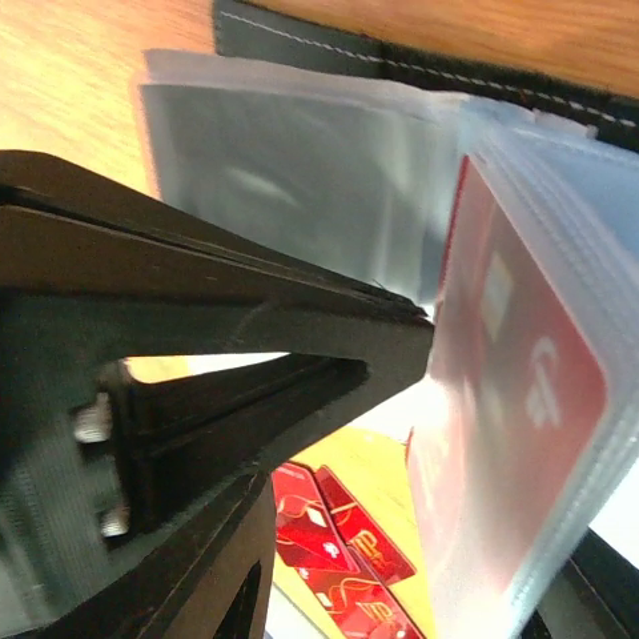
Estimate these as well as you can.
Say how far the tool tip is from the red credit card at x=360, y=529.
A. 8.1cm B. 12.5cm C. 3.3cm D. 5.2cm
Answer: B
